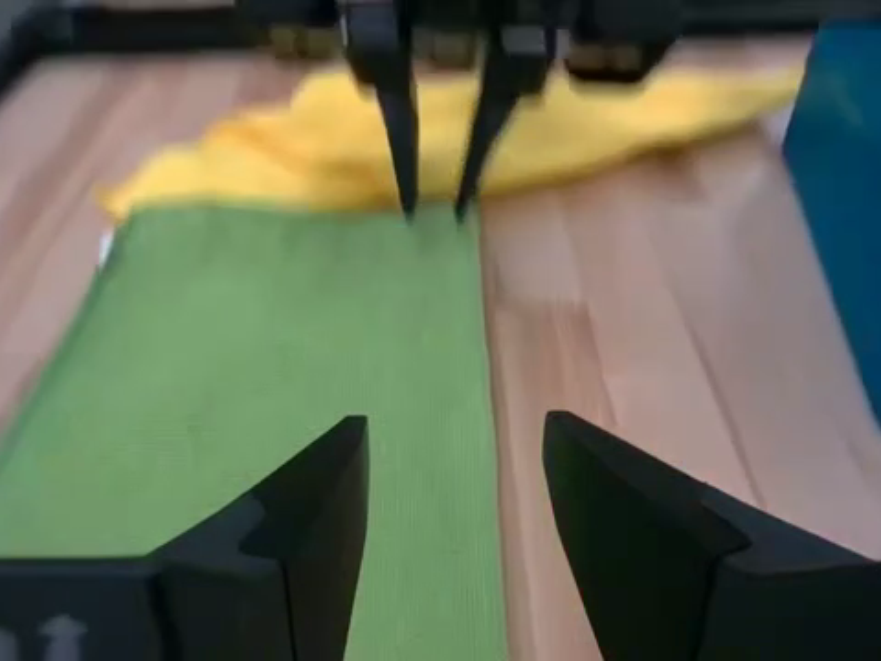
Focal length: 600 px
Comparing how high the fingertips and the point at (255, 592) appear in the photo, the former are higher.
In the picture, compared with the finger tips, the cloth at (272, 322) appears higher.
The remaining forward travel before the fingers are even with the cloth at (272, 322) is 172mm.
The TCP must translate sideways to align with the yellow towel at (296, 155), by 74mm to the left.
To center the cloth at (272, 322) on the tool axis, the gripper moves 71mm to the left and 35mm down.
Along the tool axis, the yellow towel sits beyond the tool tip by 284mm.
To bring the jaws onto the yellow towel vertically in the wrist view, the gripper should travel 35mm up.
